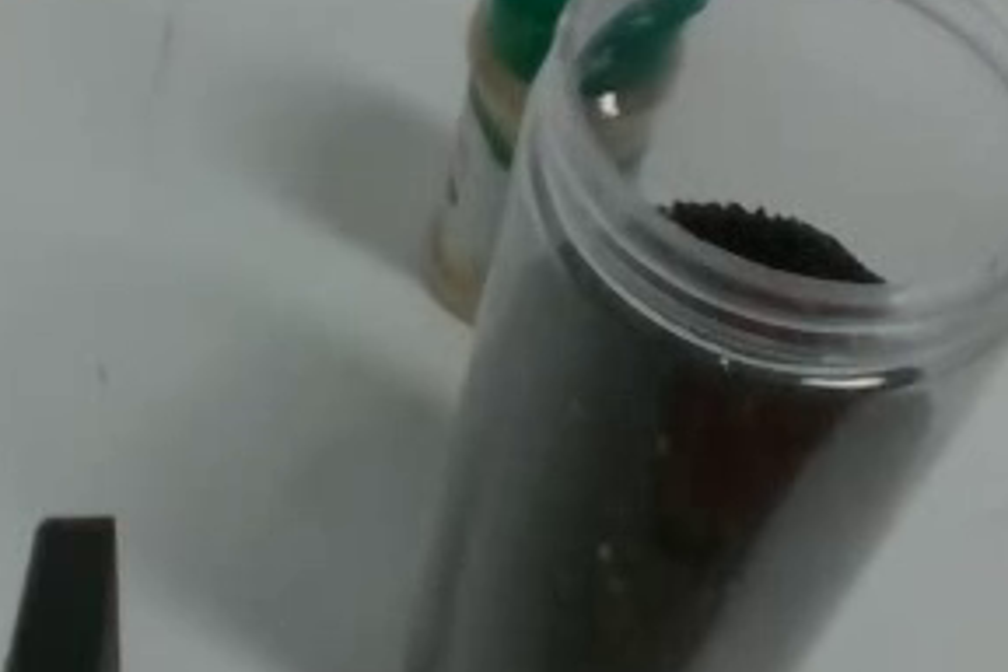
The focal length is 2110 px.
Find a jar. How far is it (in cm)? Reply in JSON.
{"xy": [743, 320], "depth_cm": 23.4}
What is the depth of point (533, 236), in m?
0.253
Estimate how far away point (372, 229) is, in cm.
44.2
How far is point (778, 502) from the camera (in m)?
0.268
